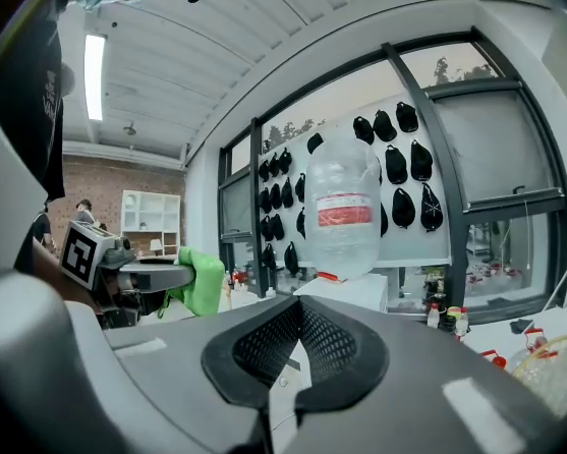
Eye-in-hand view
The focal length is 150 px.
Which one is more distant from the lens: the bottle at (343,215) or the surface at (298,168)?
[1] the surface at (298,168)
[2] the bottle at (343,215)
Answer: 1
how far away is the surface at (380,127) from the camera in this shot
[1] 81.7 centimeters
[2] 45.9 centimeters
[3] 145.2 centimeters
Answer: 1
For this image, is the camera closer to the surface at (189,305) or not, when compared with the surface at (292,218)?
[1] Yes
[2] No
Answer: 1
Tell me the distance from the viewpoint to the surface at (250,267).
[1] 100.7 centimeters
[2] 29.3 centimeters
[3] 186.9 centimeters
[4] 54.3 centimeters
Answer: 3
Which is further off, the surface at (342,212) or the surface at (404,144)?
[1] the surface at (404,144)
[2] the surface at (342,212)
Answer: 1
